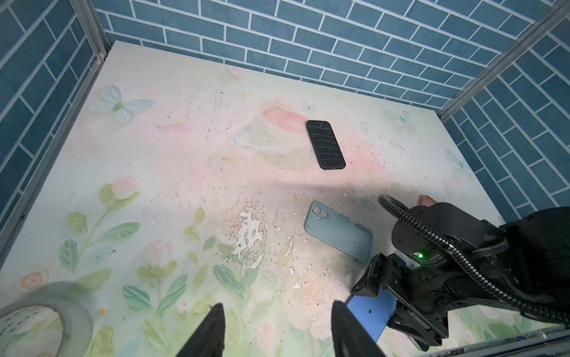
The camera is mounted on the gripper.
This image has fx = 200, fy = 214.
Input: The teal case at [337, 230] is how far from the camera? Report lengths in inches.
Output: 16.9 inches
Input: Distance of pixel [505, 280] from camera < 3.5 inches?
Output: no
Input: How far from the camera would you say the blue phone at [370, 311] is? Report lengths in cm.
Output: 35.6 centimetres
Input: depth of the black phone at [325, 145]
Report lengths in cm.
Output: 52.5 centimetres
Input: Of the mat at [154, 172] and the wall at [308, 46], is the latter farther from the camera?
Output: yes
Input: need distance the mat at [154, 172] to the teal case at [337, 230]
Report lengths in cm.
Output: 38.6 centimetres
